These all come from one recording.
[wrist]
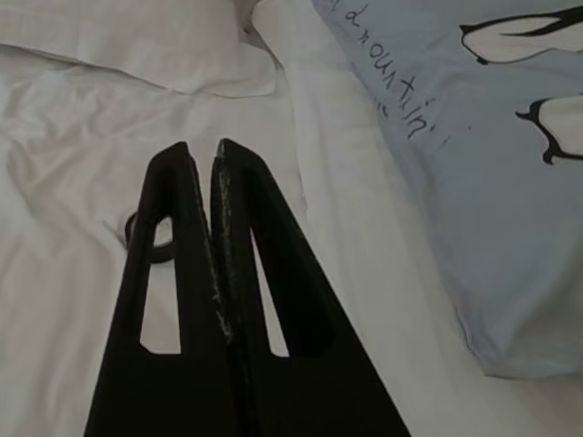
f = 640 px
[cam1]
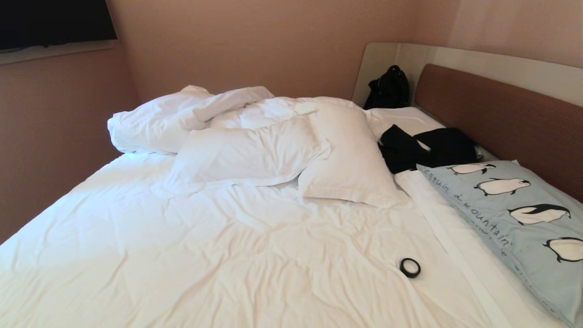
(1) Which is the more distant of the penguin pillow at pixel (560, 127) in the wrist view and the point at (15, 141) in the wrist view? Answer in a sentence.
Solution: The point at (15, 141) in the wrist view is the farther one.
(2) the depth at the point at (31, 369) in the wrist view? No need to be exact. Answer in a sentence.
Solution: I'd estimate 45 cm.
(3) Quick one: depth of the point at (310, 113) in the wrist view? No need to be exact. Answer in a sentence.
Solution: The point at (310, 113) in the wrist view sits about 72 cm away.
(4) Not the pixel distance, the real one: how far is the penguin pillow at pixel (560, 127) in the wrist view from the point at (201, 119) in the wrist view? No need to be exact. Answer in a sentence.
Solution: I'd say 43 cm.
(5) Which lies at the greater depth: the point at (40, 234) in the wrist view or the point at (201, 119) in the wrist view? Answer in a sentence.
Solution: I'd go with the point at (201, 119) in the wrist view.
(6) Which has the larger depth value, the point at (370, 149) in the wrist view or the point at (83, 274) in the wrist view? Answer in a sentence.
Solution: My answer is the point at (370, 149) in the wrist view.
